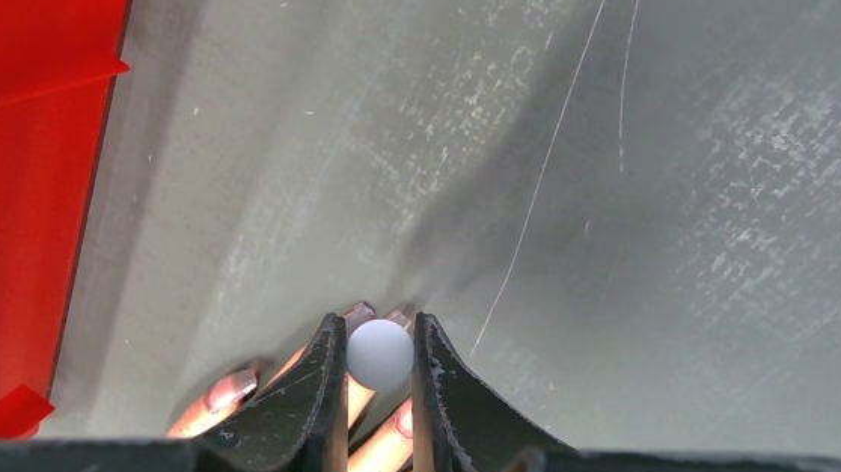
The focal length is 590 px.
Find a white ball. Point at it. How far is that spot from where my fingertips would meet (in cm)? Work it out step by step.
Where the fingertips would meet: pixel (385, 326), depth ≈ 14.9 cm
White ball: pixel (379, 346), depth ≈ 13.1 cm
Forward = object depth - fingertip depth = 13.1 - 14.9 = -1.8 cm
Right of the fingertips ≈ -0.1 cm
Down from the fingertips ≈ 0.2 cm
Straight-line distance = sqrt(forward^2 + right^2 + down^2) = sqrt((-1.8)^2 + (-0.1)^2 + 0.2^2) = 1.8 cm
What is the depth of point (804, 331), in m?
0.143
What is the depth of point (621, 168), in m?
0.142
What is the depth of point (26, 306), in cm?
21.1
